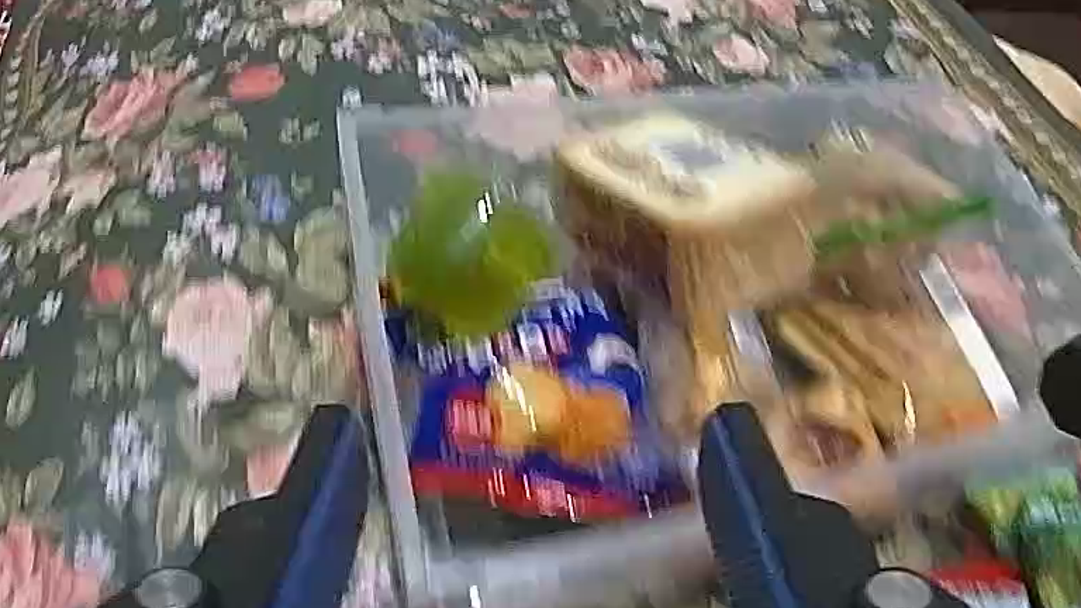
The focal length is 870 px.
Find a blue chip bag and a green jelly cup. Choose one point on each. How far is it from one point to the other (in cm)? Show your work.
Blue chip bag: pixel (536, 424), depth ≈ 23.4 cm
Green jelly cup: pixel (468, 256), depth ≈ 25.5 cm
Gap in the image plane ≈ 5.0 cm
Depth gap = 25.5 - 23.4 = 2.1 cm
Distance = √(gap in the image plane² + depth gap²) = √(5.0² + 2.1²) = 5.4 cm
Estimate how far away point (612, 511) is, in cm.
23.9
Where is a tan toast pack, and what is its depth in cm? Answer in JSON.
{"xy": [679, 175], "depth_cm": 26.6}
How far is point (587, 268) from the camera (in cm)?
28.5
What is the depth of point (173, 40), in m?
0.450
